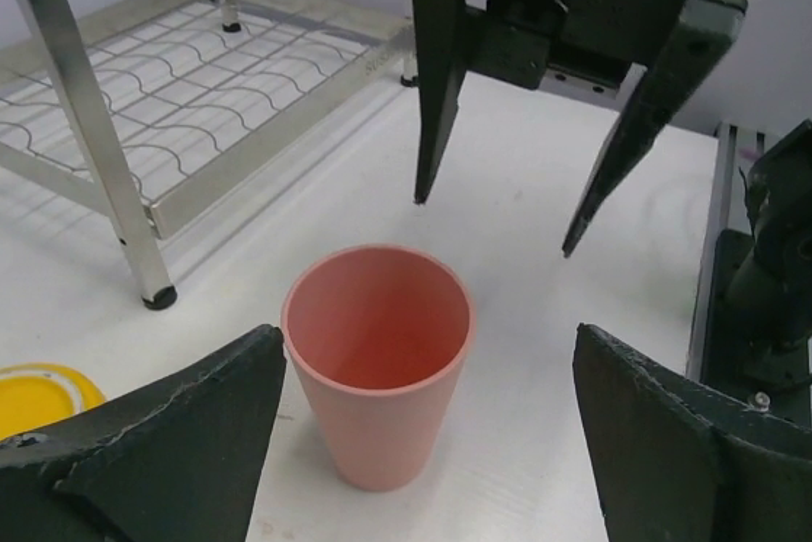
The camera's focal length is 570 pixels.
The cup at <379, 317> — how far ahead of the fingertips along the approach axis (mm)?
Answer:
98 mm
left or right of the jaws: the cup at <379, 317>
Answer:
Left
